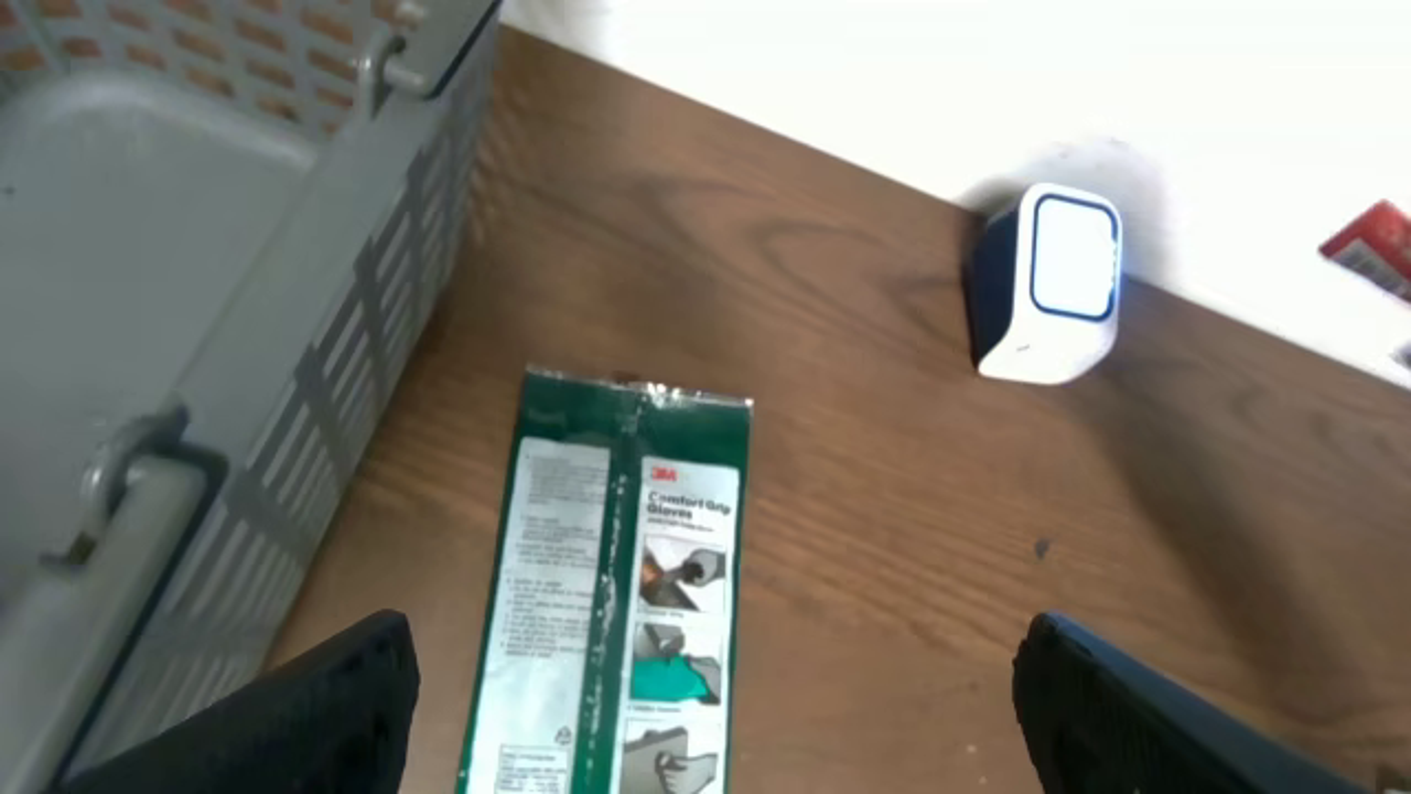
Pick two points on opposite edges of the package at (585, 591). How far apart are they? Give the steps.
Physical size ~ 13.5 cm
Edge pixels: (495, 581), (734, 609)
Apparent size = sqrt((734 - 495)**2 + (609 - 581)**2) = 241 px
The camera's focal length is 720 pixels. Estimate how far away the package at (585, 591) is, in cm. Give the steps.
Distance = focal length * physical size / apparent size = 720 * 13.5 / 241 = 40.3 cm
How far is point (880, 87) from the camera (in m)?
0.51
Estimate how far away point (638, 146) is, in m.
0.52
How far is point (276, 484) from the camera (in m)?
0.23
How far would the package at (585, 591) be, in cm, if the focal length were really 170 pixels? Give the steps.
Distance = focal length * physical size / apparent size = 170 * 13.5 / 241 = 9.5 cm
